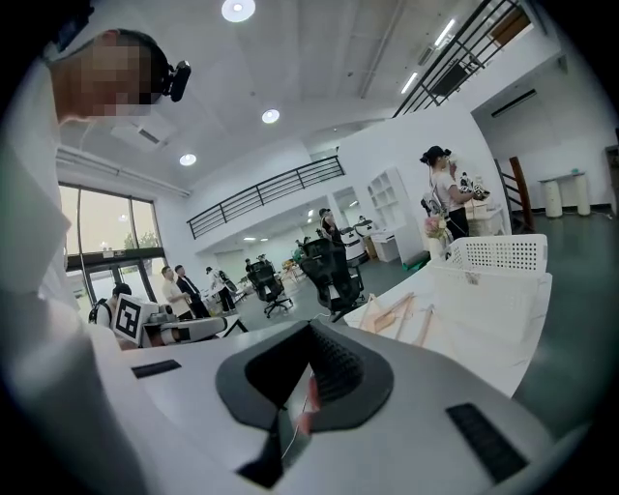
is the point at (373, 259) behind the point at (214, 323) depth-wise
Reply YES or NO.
YES
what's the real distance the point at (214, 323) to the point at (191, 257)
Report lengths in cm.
570 cm
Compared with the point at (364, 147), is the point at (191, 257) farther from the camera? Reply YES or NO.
YES
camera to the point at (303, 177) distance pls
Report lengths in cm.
464 cm
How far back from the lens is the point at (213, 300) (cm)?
411 cm
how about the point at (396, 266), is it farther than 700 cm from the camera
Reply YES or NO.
NO
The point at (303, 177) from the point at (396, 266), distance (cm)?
392 cm
